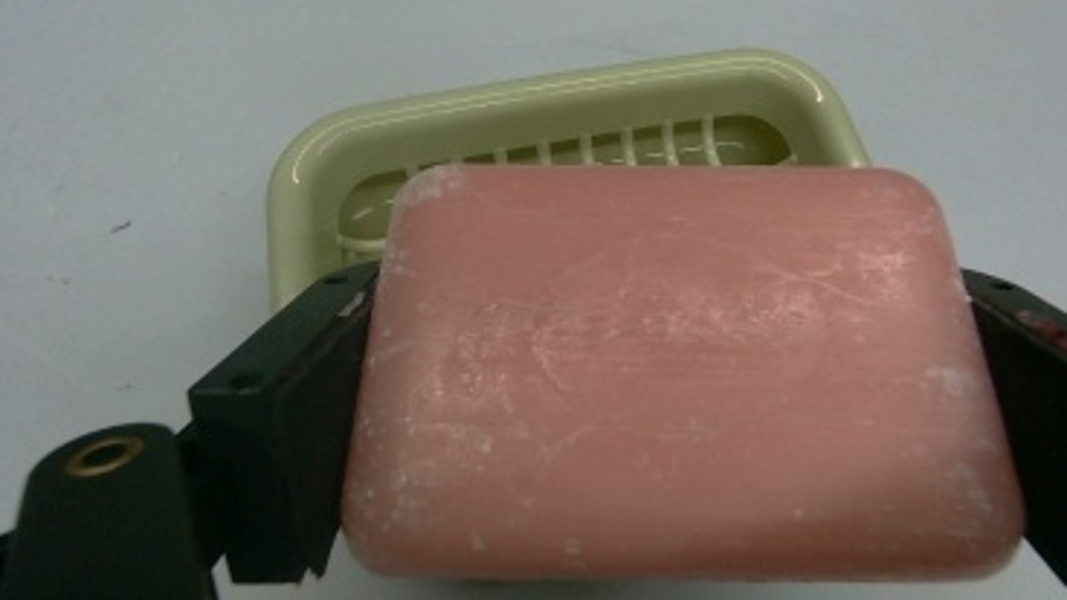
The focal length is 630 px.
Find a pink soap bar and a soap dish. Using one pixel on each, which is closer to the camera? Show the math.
Pink soap bar: pixel (677, 395), depth ~ 6.9 cm
Soap dish: pixel (737, 105), depth ~ 14.5 cm
Compare the depths: 6.9 < 14.5
Closer to the camera: pink soap bar
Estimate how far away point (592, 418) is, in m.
0.068
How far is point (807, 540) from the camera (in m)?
0.063
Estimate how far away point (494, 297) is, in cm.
7.5
